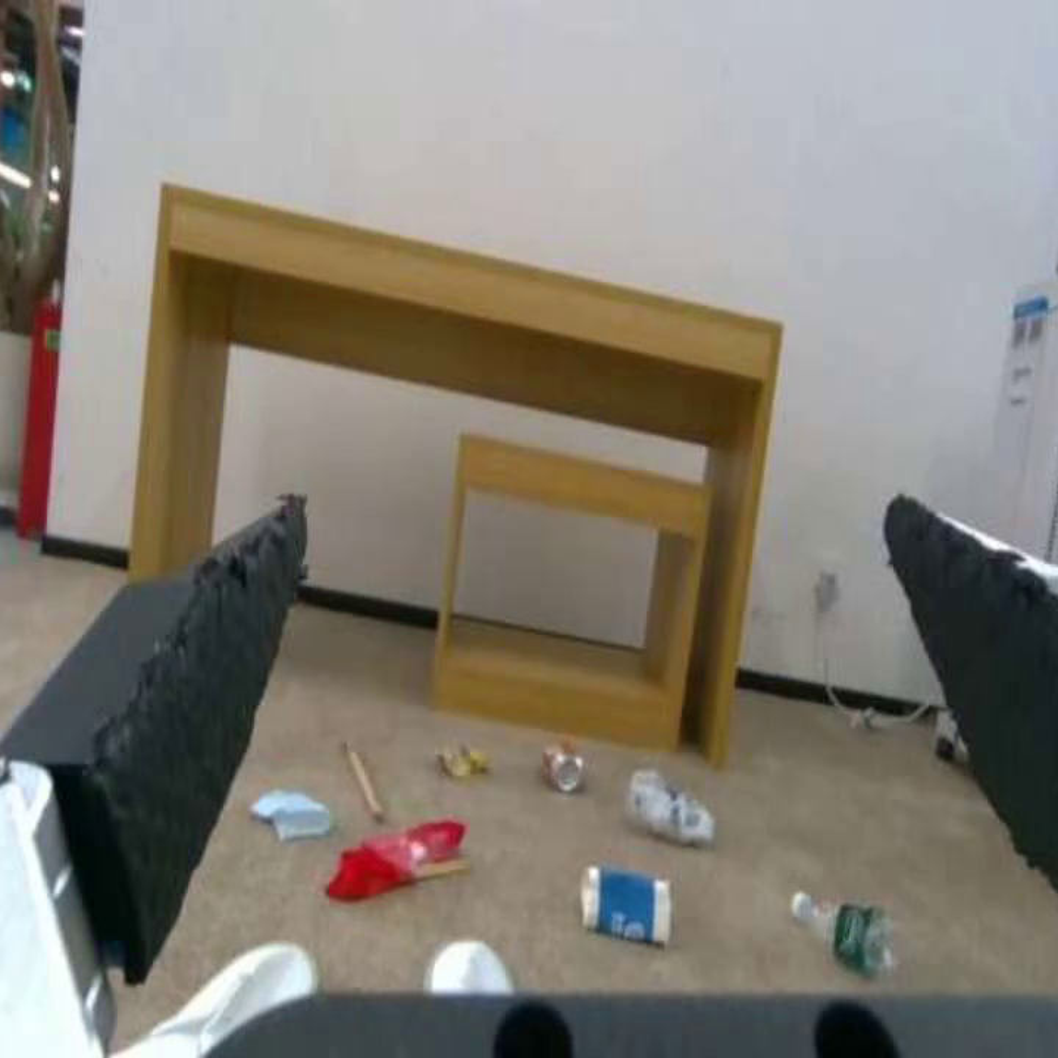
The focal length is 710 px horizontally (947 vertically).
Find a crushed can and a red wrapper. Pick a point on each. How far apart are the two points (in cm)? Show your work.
Crushed can: at (626, 905), depth ≈ 96.5 cm
Red wrapper: at (381, 864), depth ≈ 94.5 cm
Difference across the image ≈ 33.7 cm
Depth difference = 96.5 − 94.5 = 2.0 cm
Distance = √(difference across the image² + depth difference²) = √(33.7² + 2.0²) = 33.8 cm
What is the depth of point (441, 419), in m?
2.131
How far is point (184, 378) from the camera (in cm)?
157.0
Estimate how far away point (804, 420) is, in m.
2.189
